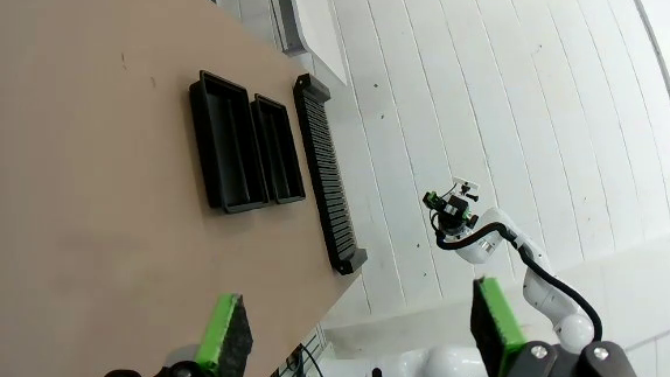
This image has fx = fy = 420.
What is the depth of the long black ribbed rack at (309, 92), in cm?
97.3
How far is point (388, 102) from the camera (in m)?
2.16
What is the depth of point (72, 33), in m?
0.32
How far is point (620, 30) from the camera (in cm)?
193.0
